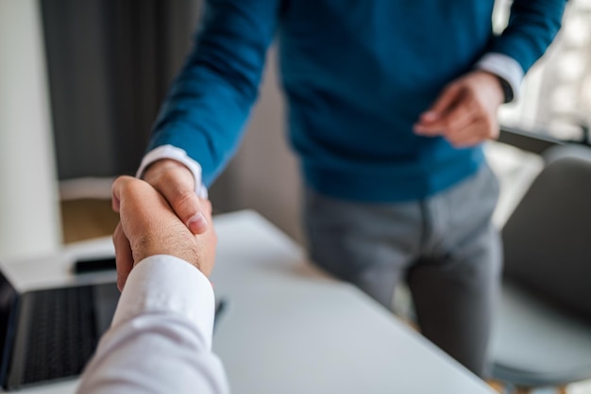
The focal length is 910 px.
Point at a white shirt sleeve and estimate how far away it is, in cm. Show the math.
Position in the image: (177, 157)
Edges: (147, 153), (207, 189)
Apparent size = √((207 - 147)² + (189 - 153)²) = 70 px
Actual size ≈ 8.4 cm
Depth = focal length × actual size / apparent size = 910 × 8.4 / 70 = 109.2 cm
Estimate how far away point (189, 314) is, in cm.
82.7
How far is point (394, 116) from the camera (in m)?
1.494
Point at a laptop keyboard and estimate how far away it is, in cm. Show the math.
Position in the image: (60, 334)
Edges: (44, 380), (76, 287)
Apparent size = √((76 - 44)² + (380 - 287)²) = 98 px
Actual size ≈ 15.5 cm
Depth = focal length × actual size / apparent size = 910 × 15.5 / 98 = 143.9 cm
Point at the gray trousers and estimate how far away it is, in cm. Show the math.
Position in the image: (419, 257)
Edges: (304, 199), (497, 297)
Apparent size = √((497 - 304)² + (297 - 199)²) = 216 px
Actual size ≈ 38.5 cm
Depth = focal length × actual size / apparent size = 910 × 38.5 / 216 = 162.2 cm
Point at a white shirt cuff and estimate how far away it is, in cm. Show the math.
Position in the image: (168, 293)
Edges: (126, 283), (214, 304)
Apparent size = √((214 - 126)² + (304 - 283)²) = 90 px
Actual size ≈ 8.4 cm
Depth = focal length × actual size / apparent size = 910 × 8.4 / 90 = 84.9 cm
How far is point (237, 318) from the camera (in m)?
1.493
